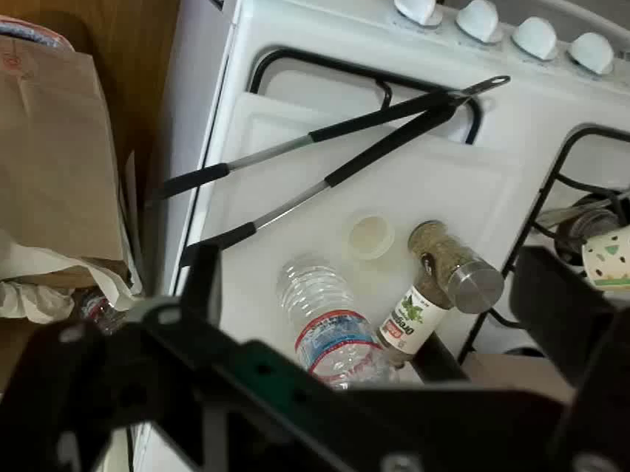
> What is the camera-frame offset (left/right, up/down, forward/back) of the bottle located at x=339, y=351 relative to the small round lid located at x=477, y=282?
Left by 11.9cm, down by 4.0cm, back by 6.0cm.
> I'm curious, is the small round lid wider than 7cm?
No.
